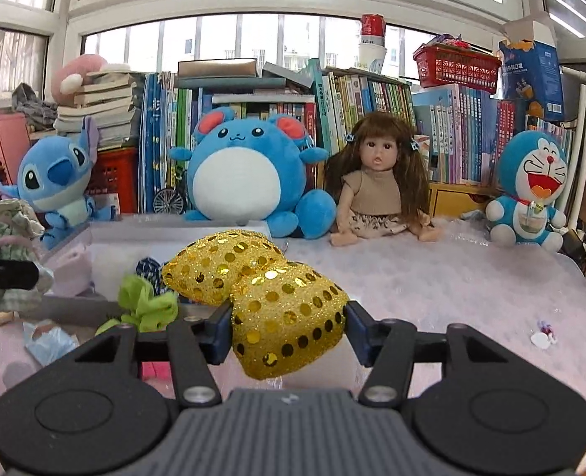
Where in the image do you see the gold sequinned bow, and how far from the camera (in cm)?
(262, 286), 13.0 cm

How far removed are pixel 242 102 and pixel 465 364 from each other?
1.960 ft

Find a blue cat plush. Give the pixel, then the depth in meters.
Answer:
(530, 190), 0.456 meters

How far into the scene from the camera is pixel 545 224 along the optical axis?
0.48m

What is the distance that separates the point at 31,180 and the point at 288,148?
1.398 ft

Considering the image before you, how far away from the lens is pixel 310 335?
0.12 metres

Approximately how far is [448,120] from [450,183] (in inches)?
5.55

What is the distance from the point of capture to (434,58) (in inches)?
22.38

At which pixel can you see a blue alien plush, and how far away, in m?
(56,178), 0.379 m

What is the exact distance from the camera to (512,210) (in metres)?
0.49

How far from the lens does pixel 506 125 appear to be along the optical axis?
23.04 inches

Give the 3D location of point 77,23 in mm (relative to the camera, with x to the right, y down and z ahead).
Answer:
(-649, -641, 590)

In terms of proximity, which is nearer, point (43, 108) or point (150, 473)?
point (150, 473)

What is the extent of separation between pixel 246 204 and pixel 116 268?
0.23 meters

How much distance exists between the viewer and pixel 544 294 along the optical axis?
33.2 cm

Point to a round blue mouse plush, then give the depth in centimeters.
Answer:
(245,174), 45.6 centimeters

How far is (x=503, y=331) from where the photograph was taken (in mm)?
273

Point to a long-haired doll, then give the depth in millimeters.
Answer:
(380, 182), 521 millimeters

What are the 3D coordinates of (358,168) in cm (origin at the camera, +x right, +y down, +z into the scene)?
(11.8, -12.5, 53.7)

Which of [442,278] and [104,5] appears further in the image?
[104,5]

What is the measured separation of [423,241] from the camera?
1.689ft

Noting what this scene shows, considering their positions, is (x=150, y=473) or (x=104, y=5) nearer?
(x=150, y=473)
